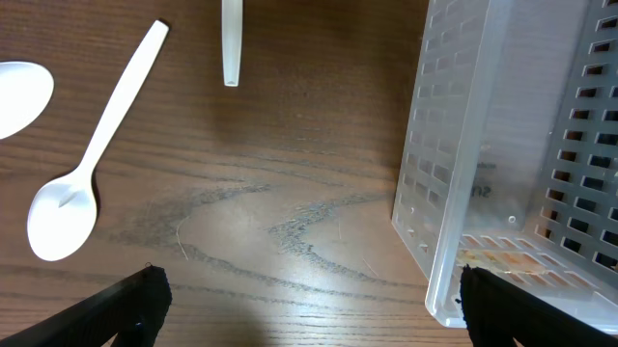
<question>Tool tip moves 9.9cm along its heading. Still short of the white basket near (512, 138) afterwards? Return a boolean.</question>
<answer>True</answer>
<question>What's the distance from the claw tips to the spoon near (26, 80)?</question>
<answer>20.0cm</answer>
<question>Tell me how to nudge the arm so it's aiming right at the white basket.</question>
<answer>Right: 13.7cm, then up: 0.0cm</answer>
